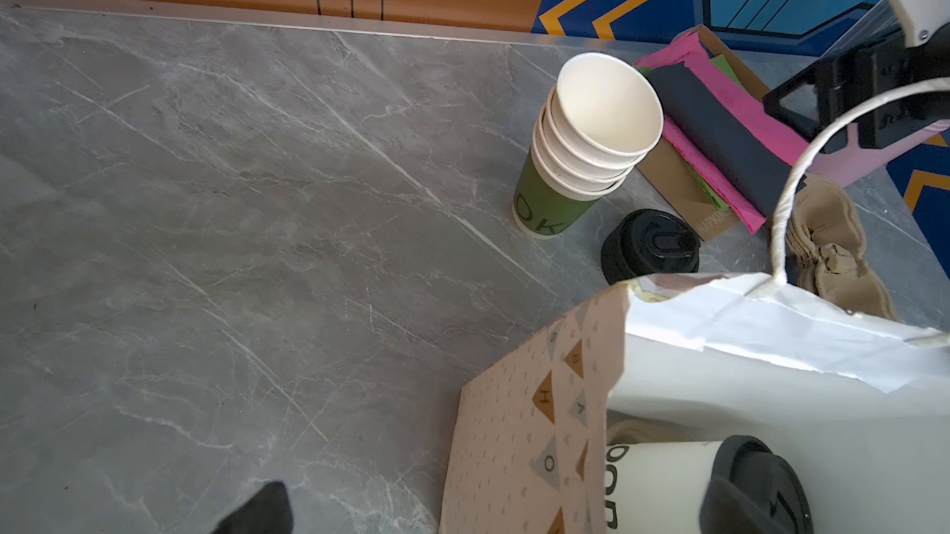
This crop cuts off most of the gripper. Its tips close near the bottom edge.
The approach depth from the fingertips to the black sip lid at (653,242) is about 12.5 inches.
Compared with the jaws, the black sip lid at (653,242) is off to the right.
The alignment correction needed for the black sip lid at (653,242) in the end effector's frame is 6.2 inches right and 3.2 inches down.
